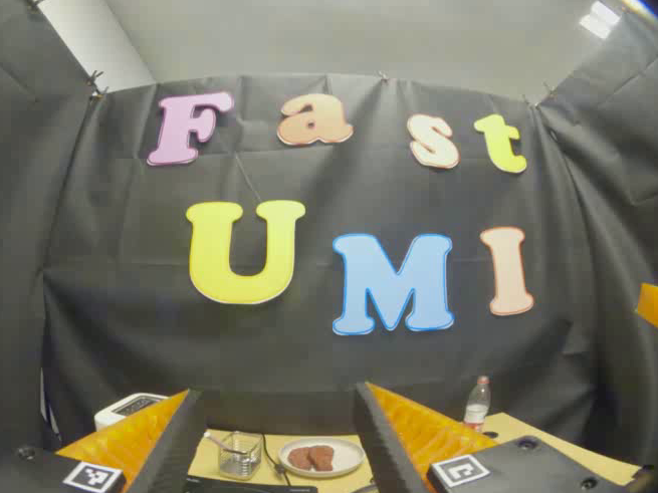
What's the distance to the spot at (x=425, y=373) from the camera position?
Close to 85.0 cm.

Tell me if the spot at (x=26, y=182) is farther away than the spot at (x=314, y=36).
no

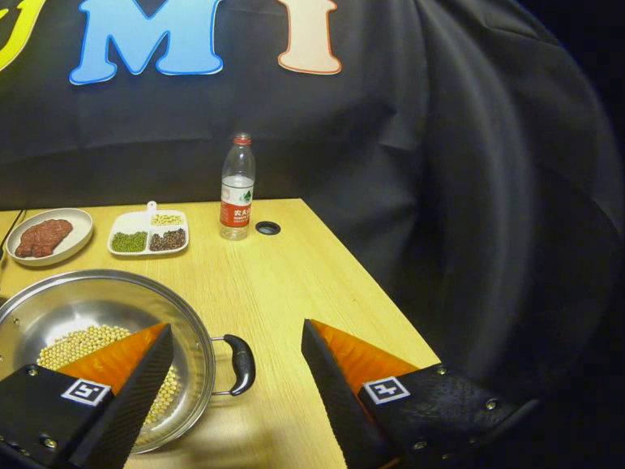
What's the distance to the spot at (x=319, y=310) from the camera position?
Close to 37.3 cm.

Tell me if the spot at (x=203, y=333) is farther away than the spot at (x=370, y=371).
yes

